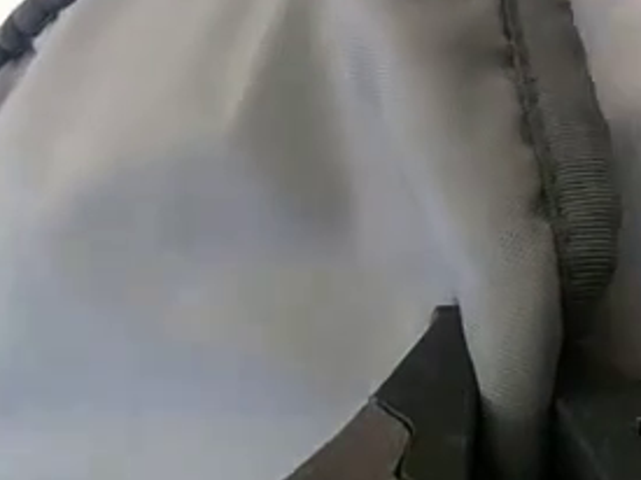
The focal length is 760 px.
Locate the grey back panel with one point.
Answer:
(530, 285)

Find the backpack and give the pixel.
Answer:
[215, 250]

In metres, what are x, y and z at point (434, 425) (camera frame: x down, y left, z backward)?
(0.017, -0.011, -0.069)

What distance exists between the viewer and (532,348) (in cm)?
8.2

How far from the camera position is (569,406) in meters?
0.073

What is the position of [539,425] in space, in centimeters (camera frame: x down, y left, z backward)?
(1.9, -2.3, -7.7)

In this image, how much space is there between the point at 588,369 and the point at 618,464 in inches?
0.77

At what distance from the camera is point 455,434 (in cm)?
6.7

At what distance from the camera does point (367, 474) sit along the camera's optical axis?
0.200ft

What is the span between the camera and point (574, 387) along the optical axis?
76mm

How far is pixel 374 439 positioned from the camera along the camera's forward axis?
0.220 ft

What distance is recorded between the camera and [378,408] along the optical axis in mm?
73

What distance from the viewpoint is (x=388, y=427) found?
69 mm
